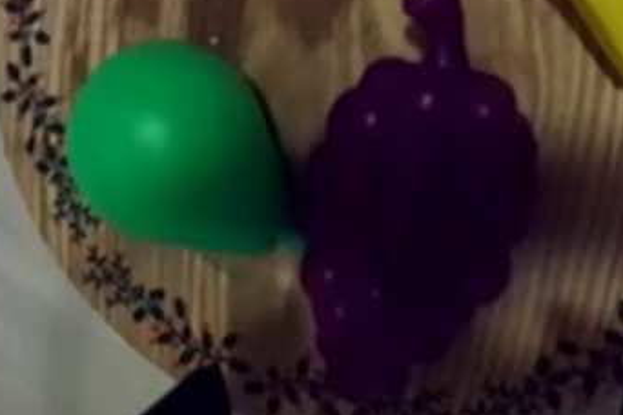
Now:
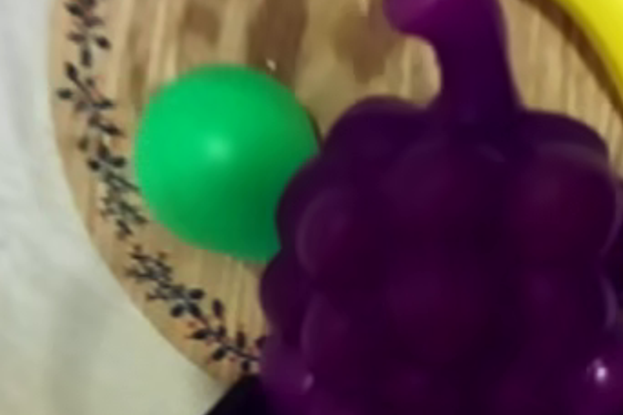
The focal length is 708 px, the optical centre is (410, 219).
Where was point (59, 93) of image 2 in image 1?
[3, 97]
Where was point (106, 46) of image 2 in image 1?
[46, 40]
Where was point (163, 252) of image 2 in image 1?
[118, 252]
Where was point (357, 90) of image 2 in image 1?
[305, 56]
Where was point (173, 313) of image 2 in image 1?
[136, 318]
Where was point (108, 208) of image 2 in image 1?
[60, 211]
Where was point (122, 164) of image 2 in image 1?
[65, 161]
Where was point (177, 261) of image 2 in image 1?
[134, 261]
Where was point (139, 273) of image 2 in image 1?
[97, 278]
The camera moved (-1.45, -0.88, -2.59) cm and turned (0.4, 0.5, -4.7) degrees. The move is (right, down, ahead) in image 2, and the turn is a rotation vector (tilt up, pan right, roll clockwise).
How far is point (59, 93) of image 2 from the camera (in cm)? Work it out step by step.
Same point in image 1: (3, 97)
Lens distortion: too large to triangulate
Estimated depth: about 30.0 cm
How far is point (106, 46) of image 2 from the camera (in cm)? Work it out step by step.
Same point in image 1: (46, 40)
Lens distortion: too large to triangulate
Estimated depth: about 29.3 cm
